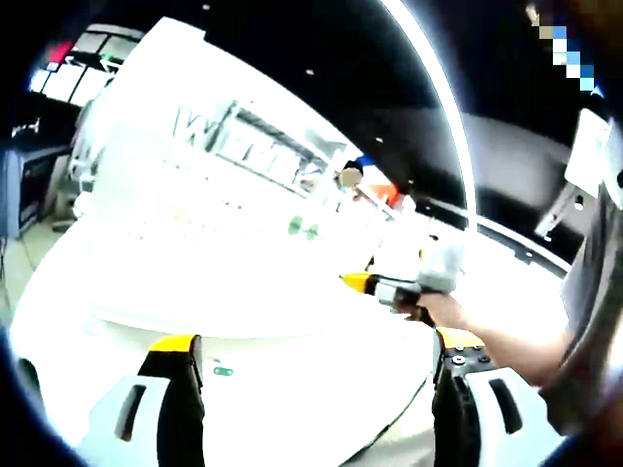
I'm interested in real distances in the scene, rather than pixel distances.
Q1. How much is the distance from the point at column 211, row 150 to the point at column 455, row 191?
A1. About 4190 mm.

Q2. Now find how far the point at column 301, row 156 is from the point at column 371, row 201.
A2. About 1638 mm.

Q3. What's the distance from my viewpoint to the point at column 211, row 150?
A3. About 1764 mm.

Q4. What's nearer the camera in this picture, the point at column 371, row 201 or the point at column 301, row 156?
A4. The point at column 301, row 156.

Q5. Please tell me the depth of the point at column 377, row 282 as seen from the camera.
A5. About 291 mm.

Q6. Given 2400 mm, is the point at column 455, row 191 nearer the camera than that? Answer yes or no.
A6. No.

